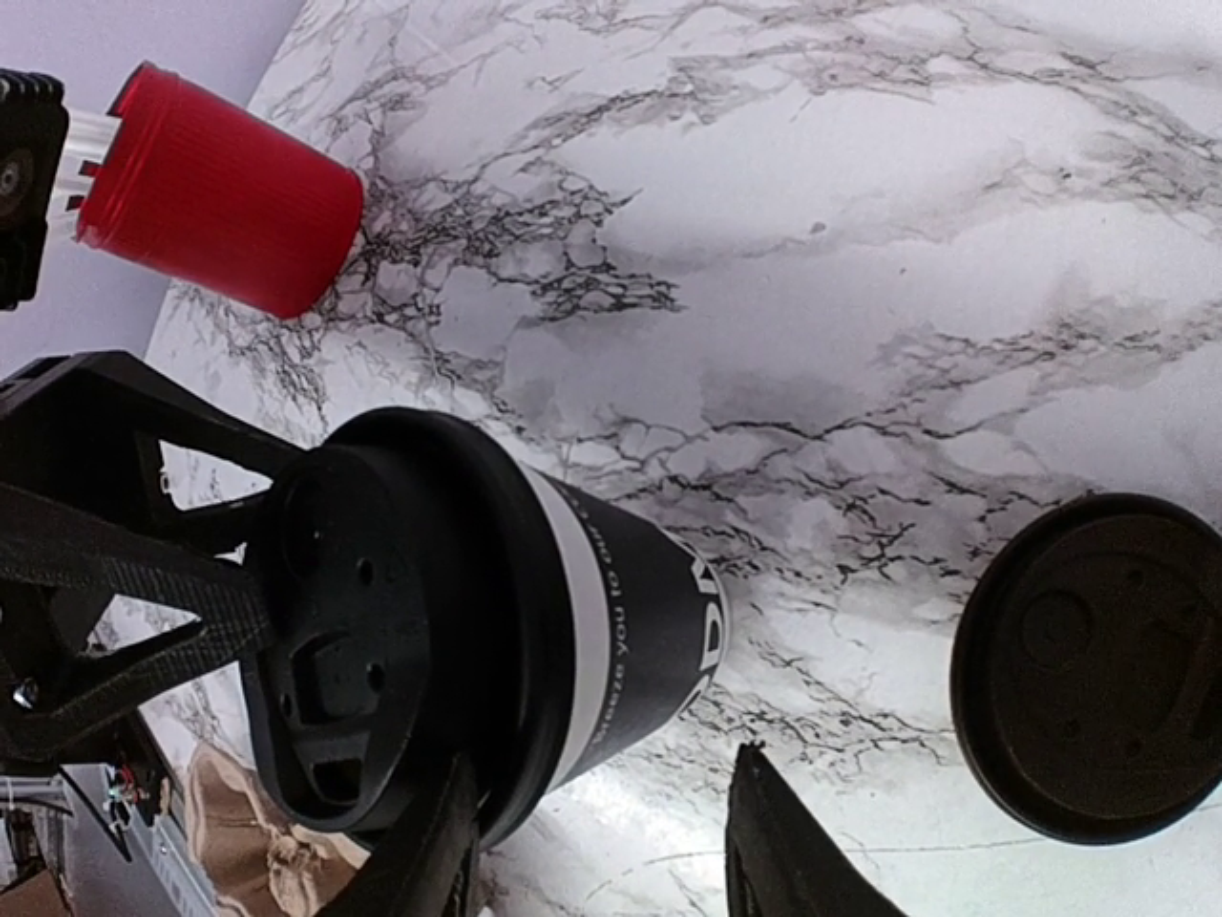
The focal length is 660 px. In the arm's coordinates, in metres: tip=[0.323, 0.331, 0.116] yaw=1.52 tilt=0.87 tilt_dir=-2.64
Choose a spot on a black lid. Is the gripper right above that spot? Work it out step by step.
Black lid: at (1089, 644)
Going straight down, the gripper lands at: (787, 701)
Offset right in the picture ~ 0.084 m
Offset up in the picture ~ 0.012 m
Picture right, in the arm's axes = (cos(yaw), sin(yaw)) = (cos(1.52), sin(1.52)) = (0.051, 0.999)
Picture up, in the arm's axes = (-sin(yaw), cos(yaw)) = (-0.999, 0.051)
Move = offset right * picture right + offset up * picture up = 0.084 * (0.051, 0.999) + 0.012 * (-0.999, 0.051) = (-0.008, 0.085) m
Goal = tip + move = (0.323, 0.331) + (-0.008, 0.085) = (0.315, 0.416) m
Length of the move = sqrt((-0.008)**2 + 0.085**2) = 0.085 m
Lined up (within 0.02 m)? 0.085 >= 0.02, so no
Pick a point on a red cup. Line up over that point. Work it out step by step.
Red cup: at (205, 195)
Going straight down, the gripper lands at: (787, 701)
Offset right in the picture ~ -0.236 m
Offset up in the picture ~ 0.222 m
Picture right, in the arm's axes = (cos(yaw), sin(yaw)) = (cos(1.52), sin(1.52)) = (0.051, 0.999)
Picture up, in the arm's axes = (-sin(yaw), cos(yaw)) = (-0.999, 0.051)
Move = offset right * picture right + offset up * picture up = -0.236 * (0.051, 0.999) + 0.222 * (-0.999, 0.051) = (-0.234, -0.224) m
Goal = tip + move = (0.323, 0.331) + (-0.234, -0.224) = (0.089, 0.107) m
Length of the move = sqrt((-0.234)**2 + (-0.224)**2) = 0.324 m
Lined up to begin with (within 0.02 m)? 0.324 >= 0.02, so no
